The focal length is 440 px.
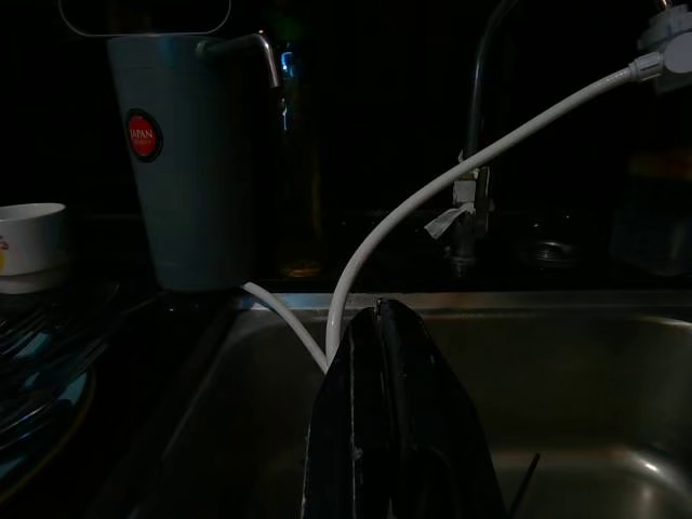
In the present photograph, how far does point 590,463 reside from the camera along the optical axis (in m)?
0.486

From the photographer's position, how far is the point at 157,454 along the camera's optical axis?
0.275 m

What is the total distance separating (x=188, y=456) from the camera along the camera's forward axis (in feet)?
1.009

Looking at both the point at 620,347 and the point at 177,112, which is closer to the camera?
the point at 177,112

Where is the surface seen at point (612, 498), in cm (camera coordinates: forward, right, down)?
(45.9, 28.9, 26.6)

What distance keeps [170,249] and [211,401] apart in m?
0.161

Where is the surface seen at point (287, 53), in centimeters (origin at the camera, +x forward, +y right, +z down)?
(41.9, -5.4, -19.0)

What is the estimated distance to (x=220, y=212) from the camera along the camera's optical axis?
0.429m

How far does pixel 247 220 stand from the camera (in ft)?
1.493

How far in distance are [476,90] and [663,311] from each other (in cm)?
31.0

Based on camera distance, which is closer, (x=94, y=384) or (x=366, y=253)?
(x=94, y=384)

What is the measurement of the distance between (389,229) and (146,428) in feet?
0.738

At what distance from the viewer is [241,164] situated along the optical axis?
432 millimetres

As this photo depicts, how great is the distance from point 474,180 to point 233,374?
12.48 inches

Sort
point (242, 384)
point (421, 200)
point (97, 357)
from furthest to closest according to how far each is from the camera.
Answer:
point (242, 384)
point (421, 200)
point (97, 357)

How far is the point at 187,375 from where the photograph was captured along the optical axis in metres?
0.345

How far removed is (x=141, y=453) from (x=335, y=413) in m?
0.248

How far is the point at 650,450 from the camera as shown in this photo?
1.555 ft

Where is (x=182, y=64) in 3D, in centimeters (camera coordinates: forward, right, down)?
(37.5, -13.9, -16.1)

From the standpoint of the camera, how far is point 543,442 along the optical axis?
1.638ft

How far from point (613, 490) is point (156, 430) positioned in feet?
1.562

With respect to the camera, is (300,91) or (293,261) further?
(293,261)

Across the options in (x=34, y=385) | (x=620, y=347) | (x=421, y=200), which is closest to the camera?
(x=34, y=385)
